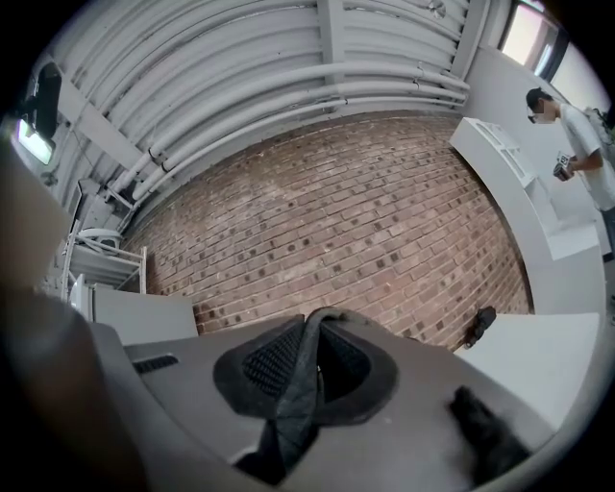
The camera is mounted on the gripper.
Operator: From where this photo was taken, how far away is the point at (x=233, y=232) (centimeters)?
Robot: I'd say 79.0 centimeters.
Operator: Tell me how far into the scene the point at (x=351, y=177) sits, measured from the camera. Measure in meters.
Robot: Maybe 0.798 meters.
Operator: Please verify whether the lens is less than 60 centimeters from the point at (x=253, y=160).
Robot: No.
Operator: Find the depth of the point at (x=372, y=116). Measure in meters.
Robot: Looks like 0.989 meters.
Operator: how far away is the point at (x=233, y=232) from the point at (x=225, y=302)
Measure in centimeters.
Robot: approx 39.6 centimeters
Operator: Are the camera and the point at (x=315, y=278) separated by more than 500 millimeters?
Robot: Yes.
